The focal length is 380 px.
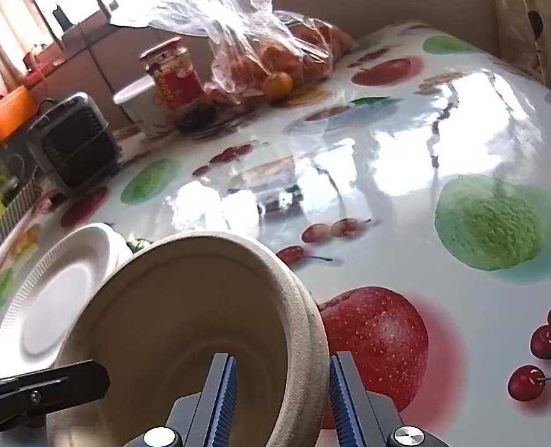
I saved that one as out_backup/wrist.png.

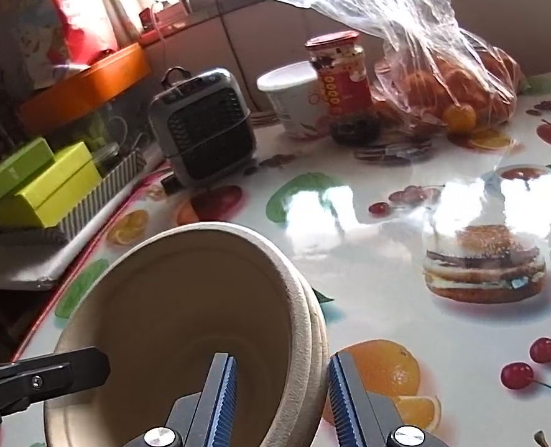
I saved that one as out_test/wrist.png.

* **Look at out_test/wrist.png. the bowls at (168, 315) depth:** 7 inches
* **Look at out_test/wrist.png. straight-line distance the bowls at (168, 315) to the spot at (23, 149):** 23 inches
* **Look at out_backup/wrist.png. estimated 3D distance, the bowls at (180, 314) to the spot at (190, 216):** 7 inches
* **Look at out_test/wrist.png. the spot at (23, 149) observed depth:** 22 inches
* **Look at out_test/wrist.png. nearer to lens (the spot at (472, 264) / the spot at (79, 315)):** the spot at (79, 315)
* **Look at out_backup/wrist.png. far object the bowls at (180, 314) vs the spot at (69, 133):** the spot at (69, 133)
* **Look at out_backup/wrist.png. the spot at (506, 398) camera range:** 5 inches
